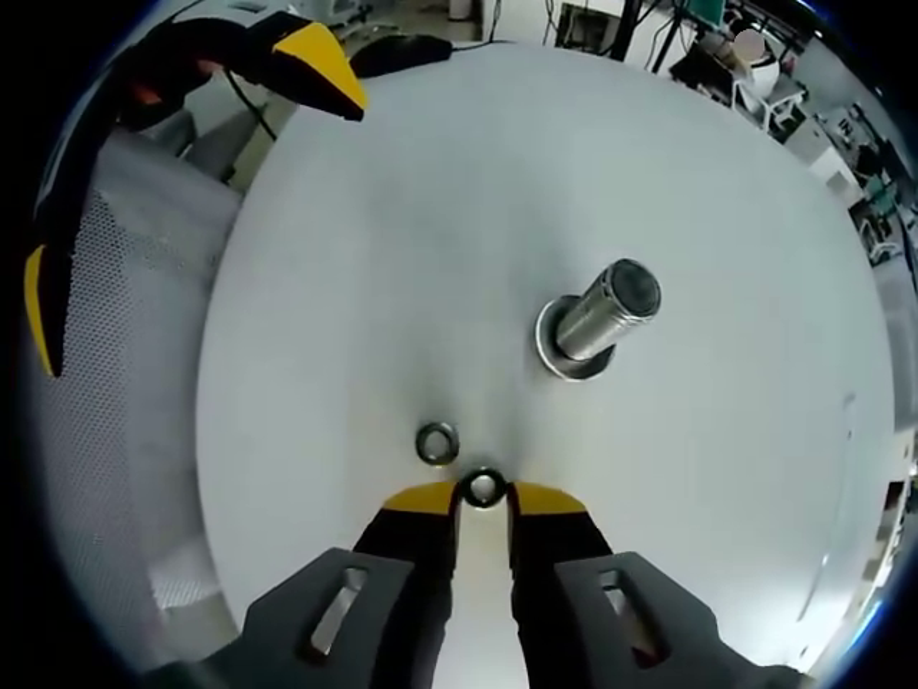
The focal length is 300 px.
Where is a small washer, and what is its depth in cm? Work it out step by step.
Location: (435, 431)
Edge pixels: (416, 444), (458, 444)
Span in the image = 458 − 416 = 42 px
Actual span ≈ 1.8 cm
Distance from the camera = focal length × actual span / span in the image = 300 × 1.8 / 42 = 12.9 cm
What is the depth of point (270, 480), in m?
0.12
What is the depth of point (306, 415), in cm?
13.0
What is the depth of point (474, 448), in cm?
12.6
